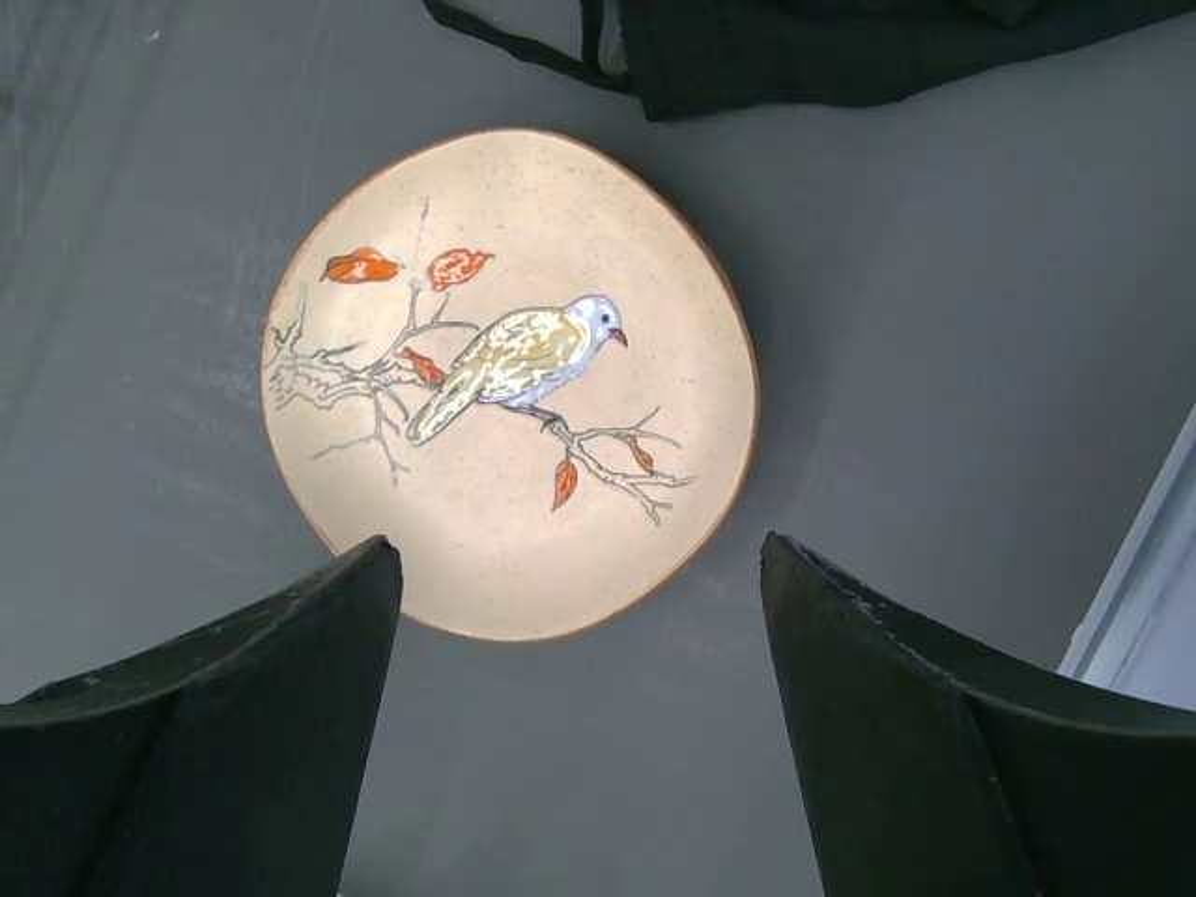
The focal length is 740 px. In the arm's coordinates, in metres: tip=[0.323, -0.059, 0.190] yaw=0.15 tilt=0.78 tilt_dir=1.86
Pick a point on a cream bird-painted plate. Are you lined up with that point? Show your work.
Cream bird-painted plate: pixel (509, 365)
Spot straight below the gripper: (633, 466)
Gap right in the image ≈ -0.052 m
Gap up in the image ≈ 0.041 m
Image right, in the arm's axes = (cos(yaw), sin(yaw)) = (cos(0.15), sin(0.15)) = (0.989, 0.149)
Image up, in the arm's axes = (-sin(yaw), cos(yaw)) = (-0.149, 0.989)
Move = gap right × image right + gap up × image up = -0.052 × (0.989, 0.149) + 0.041 × (-0.149, 0.989) = (-0.058, 0.033) m
Target = tip + move = (0.323, -0.059) + (-0.058, 0.033) = (0.265, -0.026) m
Distance to move = √((-0.058)² + 0.033²) = 0.067 m
Lined up (within 0.02 m)? 0.067 ≥ 0.02, so no
